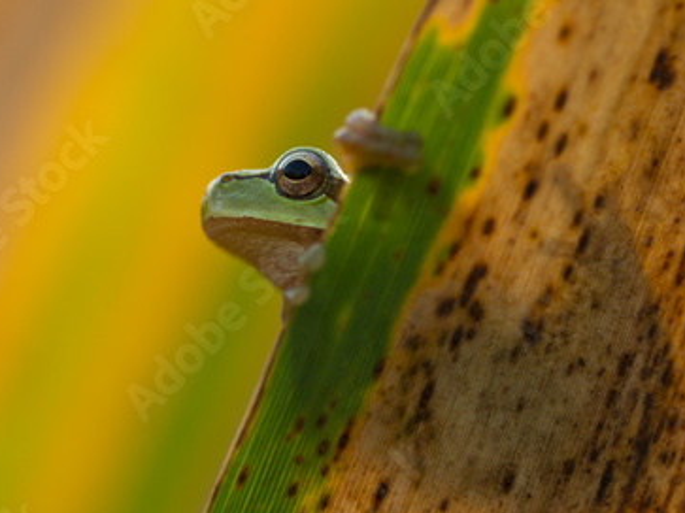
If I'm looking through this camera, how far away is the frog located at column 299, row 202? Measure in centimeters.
Roughly 12.4cm
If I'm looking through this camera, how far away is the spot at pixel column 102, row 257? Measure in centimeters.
Roughly 14.7cm
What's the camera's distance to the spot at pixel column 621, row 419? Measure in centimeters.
Roughly 7.4cm
